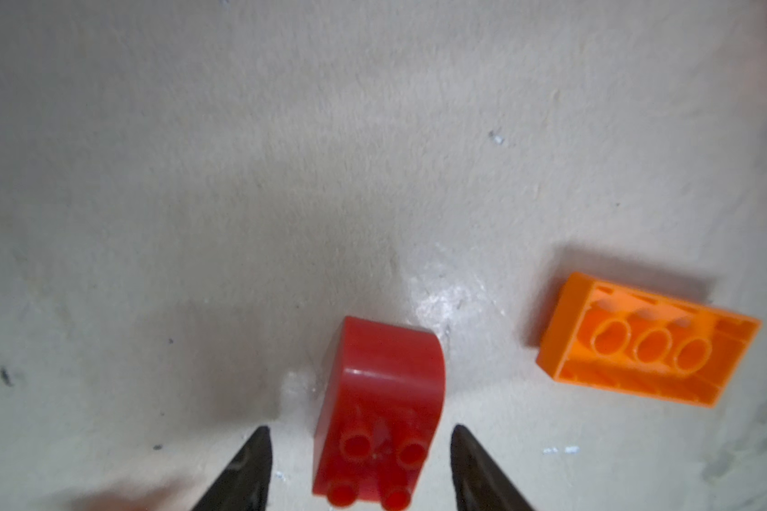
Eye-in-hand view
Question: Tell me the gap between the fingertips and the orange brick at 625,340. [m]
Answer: ~0.087 m.

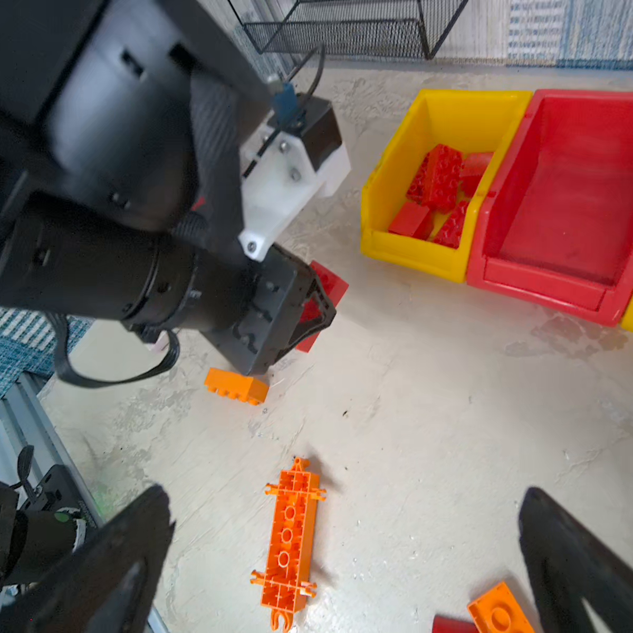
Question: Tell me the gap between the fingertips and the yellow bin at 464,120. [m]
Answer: ~0.412 m.

